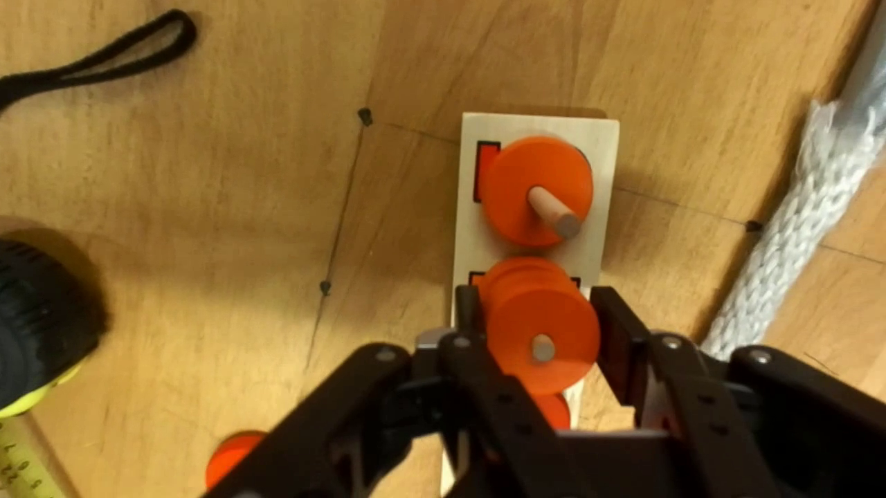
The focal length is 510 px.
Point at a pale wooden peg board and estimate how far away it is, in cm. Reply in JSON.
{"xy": [592, 133], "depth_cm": 17.7}
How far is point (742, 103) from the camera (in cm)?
18.1
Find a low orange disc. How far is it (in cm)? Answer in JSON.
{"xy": [540, 161], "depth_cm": 16.5}
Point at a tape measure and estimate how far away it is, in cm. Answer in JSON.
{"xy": [25, 478], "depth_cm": 20.8}
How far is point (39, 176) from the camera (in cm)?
18.5
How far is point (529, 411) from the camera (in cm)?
9.3
